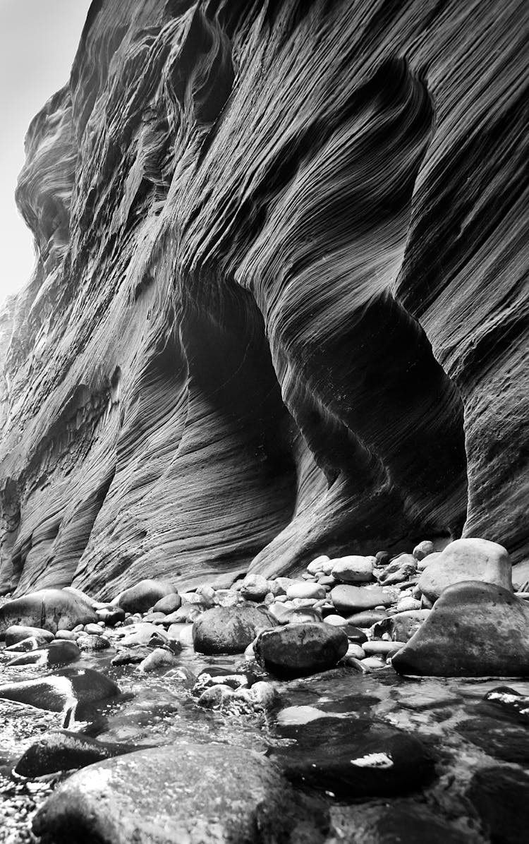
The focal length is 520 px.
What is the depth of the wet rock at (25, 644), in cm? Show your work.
Endpoints: (3, 650), (47, 641)
Actual span ≈ 38.8 cm
Apparent span = sqrt((47 - 3)^2 + (650 - 641)^2) = 45 px
Distance = focal length * actual span / apparent span = 520 * 38.8 / 45 = 448.4 cm
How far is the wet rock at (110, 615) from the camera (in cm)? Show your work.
Endpoints: (97, 616), (125, 616)
Actual span ≈ 30.9 cm
Apparent span = 125 - 97 = 28 px
Distance = focal length * actual span / apparent span = 520 * 30.9 / 28 = 573.9 cm
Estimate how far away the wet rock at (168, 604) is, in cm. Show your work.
Endpoints: (153, 612), (180, 596)
Actual span ≈ 34.4 cm
Apparent span = sqrt((180 - 153)^2 + (612 - 596)^2) = 31 px
Distance = focal length * actual span / apparent span = 520 * 34.4 / 31 = 577.0 cm
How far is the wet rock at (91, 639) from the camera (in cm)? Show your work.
Endpoints: (76, 641), (108, 640)
Actual span ≈ 28.0 cm
Apparent span = sqrt((108 - 76)^2 + (641 - 640)^2) = 32 px
Distance = focal length * actual span / apparent span = 520 * 28.0 / 32 = 455.0 cm
